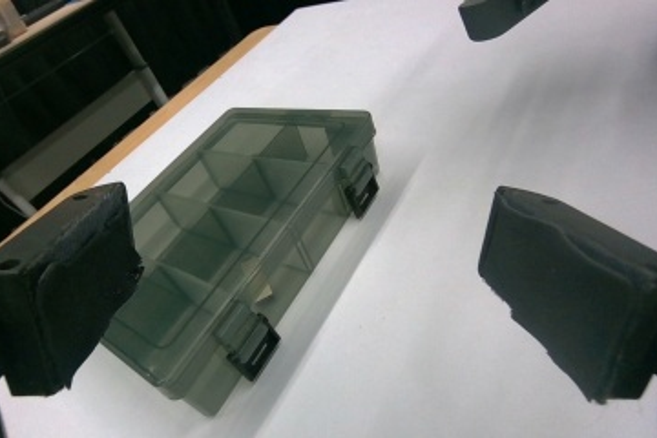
(1) Before I do anything, I need to know how wide the latch at column 245, row 333 is. In millimetres, please.
Solution: approximately 24 millimeters
(2) I need to know which of the latch at column 245, row 333 and the box at column 239, row 214 is farther from the camera.
Solution: the box
(3) Kindly provide the distance between the latch at column 245, row 333 and the box at column 239, row 214. In millimetres, please.
Solution: approximately 73 millimeters
